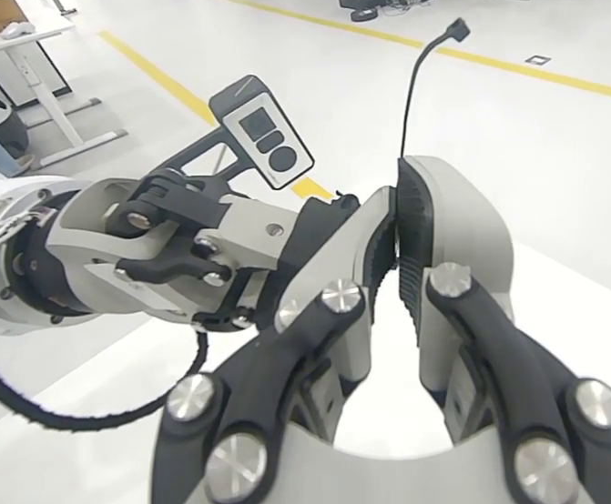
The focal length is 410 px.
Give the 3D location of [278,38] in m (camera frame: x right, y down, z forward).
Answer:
(-0.230, -1.877, 3.416)

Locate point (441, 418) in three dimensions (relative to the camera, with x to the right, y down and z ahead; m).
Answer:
(0.130, 0.153, 0.388)

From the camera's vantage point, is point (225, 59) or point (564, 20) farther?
point (225, 59)

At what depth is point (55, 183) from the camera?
239 millimetres

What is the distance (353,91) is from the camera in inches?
94.70

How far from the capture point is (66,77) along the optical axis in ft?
12.452

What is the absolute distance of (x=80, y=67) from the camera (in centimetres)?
389.5

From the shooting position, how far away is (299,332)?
3.34 inches

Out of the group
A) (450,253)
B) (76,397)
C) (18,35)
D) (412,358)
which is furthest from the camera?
(18,35)

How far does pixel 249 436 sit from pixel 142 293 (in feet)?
0.449

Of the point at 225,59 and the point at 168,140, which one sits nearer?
the point at 168,140

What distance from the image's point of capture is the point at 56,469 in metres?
0.476

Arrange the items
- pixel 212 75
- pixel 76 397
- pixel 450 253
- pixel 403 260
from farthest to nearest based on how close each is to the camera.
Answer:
pixel 212 75 > pixel 76 397 > pixel 403 260 > pixel 450 253

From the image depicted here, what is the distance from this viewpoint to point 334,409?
0.304ft

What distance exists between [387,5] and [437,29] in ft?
2.946

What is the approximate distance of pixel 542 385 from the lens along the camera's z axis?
2.65 inches

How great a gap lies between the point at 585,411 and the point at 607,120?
214.4 centimetres

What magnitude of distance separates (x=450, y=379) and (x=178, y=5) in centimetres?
590.6

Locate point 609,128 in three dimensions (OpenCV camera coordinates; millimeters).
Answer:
(1392, -552, 1540)

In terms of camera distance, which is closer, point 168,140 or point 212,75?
point 168,140

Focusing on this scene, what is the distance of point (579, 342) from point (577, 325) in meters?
0.021

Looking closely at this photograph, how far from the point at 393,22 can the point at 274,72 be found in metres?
1.169

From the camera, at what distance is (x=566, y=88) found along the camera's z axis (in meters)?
1.826
